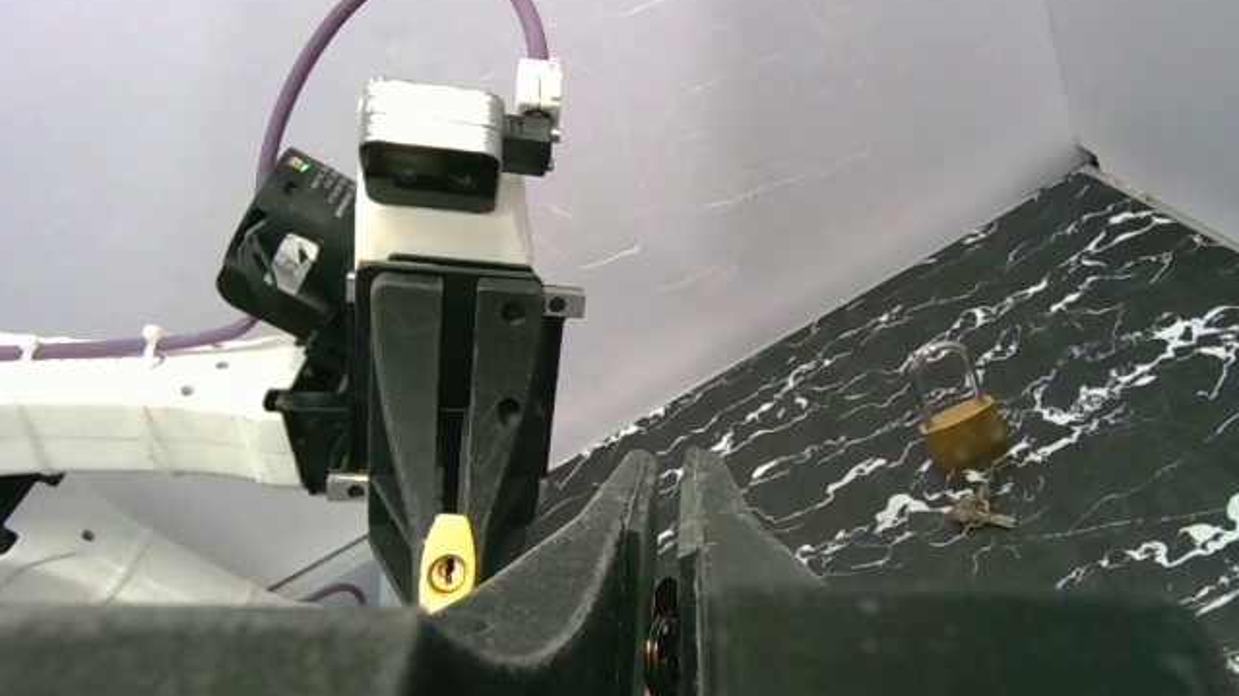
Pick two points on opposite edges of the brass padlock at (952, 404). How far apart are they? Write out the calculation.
Real span ≈ 5.3 cm
Endpoints: (921, 420), (980, 391)
Span in the image = √((980 − 921)² + (420 − 391)²) = 66 px
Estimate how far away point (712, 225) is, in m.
0.806
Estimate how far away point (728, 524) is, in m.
0.104
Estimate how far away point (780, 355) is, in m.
0.815
